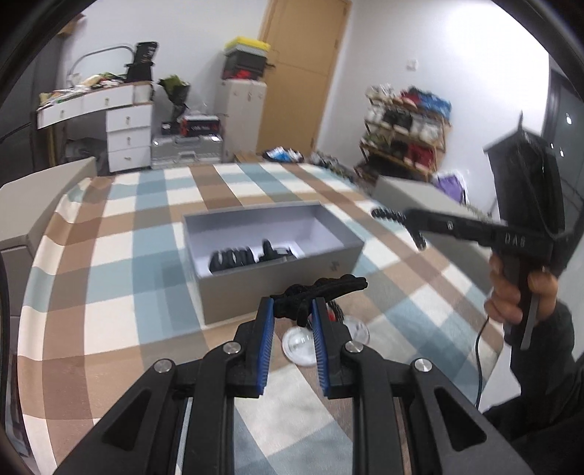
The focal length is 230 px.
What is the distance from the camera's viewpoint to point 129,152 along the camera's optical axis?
4.028 feet

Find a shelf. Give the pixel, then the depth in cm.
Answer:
(407, 133), 130.6 cm

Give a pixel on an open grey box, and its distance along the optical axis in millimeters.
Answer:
(285, 270), 202 millimeters

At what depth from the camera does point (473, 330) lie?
9.43 inches

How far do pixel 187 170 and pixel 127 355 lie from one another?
0.454m

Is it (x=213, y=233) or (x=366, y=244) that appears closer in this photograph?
(x=213, y=233)

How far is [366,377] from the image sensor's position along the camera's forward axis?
0.190 ft

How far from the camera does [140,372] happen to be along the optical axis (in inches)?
5.24

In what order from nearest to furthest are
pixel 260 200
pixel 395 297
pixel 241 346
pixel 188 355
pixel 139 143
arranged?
pixel 241 346
pixel 188 355
pixel 395 297
pixel 260 200
pixel 139 143

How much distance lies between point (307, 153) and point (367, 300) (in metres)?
2.480

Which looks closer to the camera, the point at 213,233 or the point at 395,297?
the point at 213,233

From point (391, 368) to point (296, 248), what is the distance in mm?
258

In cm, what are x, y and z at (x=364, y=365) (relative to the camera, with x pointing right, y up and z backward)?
(2.4, -4.2, -6.4)

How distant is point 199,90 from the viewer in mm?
1560

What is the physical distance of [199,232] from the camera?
24.1 centimetres

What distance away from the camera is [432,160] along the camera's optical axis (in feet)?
4.144

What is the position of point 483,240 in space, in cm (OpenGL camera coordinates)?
(14.1, 0.0, -12.4)

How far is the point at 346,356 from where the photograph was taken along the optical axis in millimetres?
71

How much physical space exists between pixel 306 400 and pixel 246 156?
1.649 m
